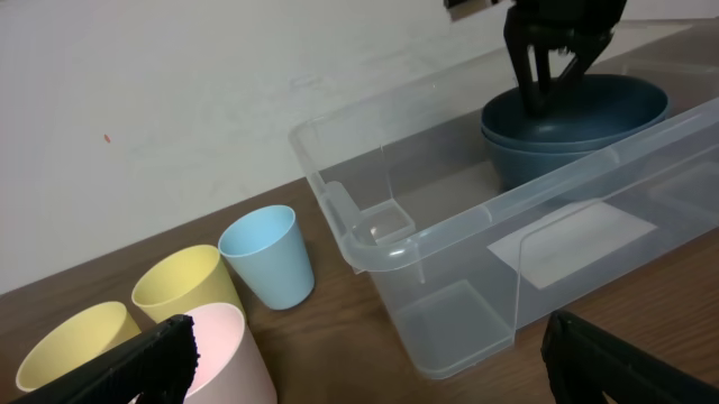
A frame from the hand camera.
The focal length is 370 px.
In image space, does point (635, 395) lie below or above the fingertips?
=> In the image, point (635, 395) is below the fingertips.
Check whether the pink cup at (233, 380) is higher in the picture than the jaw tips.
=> No.
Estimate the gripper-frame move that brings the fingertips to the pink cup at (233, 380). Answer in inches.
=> It's 3.0in to the left, 4.7in down and 3.1in forward.
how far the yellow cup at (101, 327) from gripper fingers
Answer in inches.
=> 12.3in from the fingertips.
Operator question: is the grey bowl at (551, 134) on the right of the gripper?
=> yes
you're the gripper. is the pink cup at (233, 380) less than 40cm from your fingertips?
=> yes
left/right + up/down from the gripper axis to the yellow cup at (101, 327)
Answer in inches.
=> Shift 8.7in to the left and 6.2in down.
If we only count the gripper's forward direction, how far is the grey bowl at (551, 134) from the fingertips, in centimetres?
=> 28.1cm in the pointing direction.
